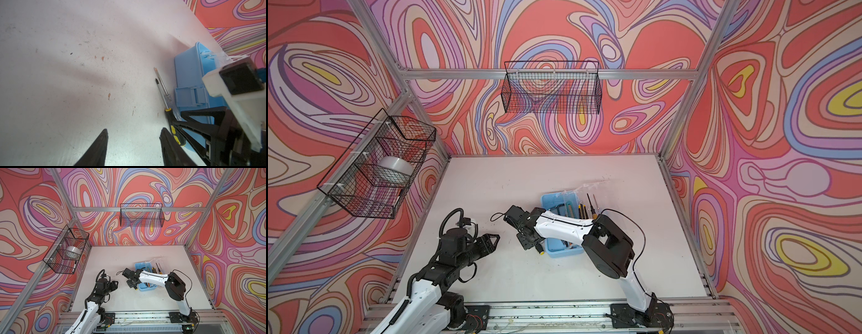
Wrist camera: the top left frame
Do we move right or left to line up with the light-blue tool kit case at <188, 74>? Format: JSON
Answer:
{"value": "right"}
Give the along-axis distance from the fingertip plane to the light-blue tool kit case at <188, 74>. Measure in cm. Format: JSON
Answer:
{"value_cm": 16.0}
